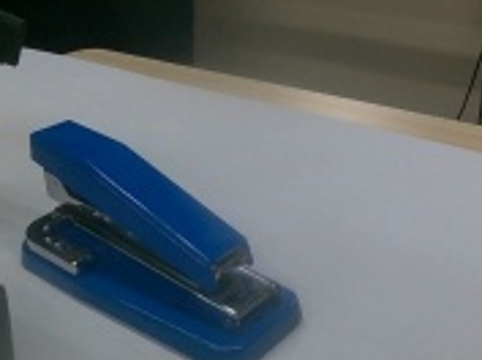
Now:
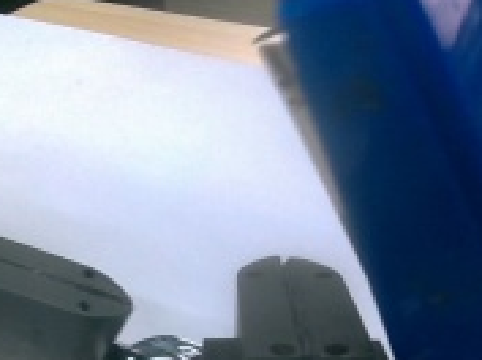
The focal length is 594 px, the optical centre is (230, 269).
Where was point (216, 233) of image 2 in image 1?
hidden
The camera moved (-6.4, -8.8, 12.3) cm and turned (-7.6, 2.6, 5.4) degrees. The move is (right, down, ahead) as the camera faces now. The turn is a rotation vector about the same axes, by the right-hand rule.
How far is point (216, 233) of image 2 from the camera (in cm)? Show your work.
Match in image 1: hidden, so can't triangulate
Depth by eye ~ 22.6 cm
